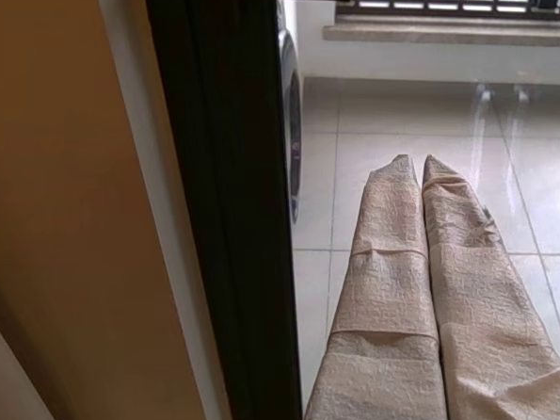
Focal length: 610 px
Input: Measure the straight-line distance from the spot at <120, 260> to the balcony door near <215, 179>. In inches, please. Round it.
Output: 5
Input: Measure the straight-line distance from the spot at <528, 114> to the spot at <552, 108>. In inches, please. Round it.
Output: 4
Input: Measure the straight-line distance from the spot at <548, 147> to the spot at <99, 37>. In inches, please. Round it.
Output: 67
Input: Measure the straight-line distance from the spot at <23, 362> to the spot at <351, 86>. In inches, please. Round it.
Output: 63
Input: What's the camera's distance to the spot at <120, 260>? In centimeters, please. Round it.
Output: 61
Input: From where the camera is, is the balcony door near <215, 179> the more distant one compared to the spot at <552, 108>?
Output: no
